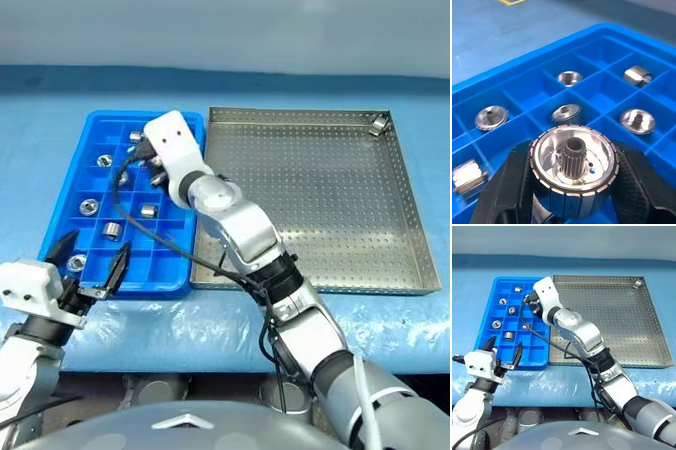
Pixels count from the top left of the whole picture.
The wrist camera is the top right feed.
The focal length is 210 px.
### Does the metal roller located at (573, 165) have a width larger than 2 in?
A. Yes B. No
B.

